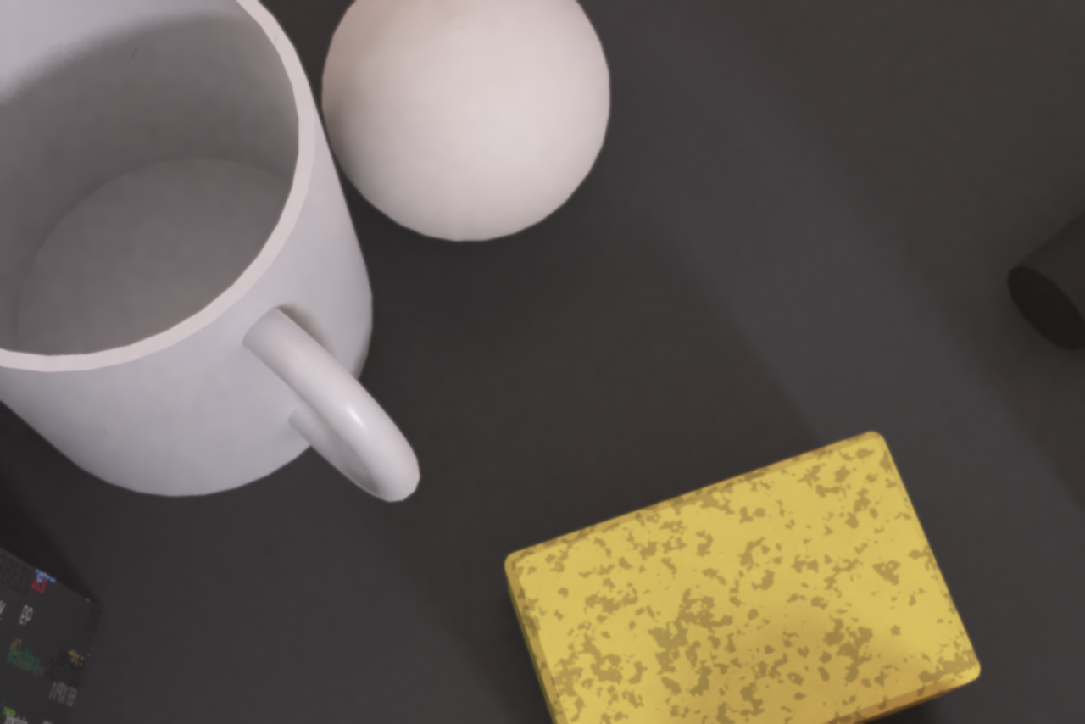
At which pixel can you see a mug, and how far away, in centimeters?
(163,227), 39.4 centimeters

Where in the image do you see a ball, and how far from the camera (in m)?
(465, 109), 0.339 m

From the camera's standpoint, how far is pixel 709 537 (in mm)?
332

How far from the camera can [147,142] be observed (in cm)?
38.8

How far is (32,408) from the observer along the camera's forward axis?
0.32 m

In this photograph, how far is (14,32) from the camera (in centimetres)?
32.7

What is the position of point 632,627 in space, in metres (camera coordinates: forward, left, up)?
(0.326, -0.018, -0.054)

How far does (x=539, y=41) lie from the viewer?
1.127 ft

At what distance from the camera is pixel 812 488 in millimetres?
335

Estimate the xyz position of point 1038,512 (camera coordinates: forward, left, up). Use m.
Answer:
(0.374, -0.116, -0.035)

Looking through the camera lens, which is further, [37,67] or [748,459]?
[748,459]

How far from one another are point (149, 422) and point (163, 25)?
85 mm

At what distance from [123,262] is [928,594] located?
0.21 meters

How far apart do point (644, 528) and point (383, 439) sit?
6.2 centimetres

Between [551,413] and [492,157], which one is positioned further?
[551,413]

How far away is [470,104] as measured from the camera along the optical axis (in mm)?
339

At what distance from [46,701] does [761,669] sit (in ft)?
0.50

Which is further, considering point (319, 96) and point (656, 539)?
point (319, 96)

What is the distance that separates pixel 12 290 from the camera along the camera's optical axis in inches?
15.04
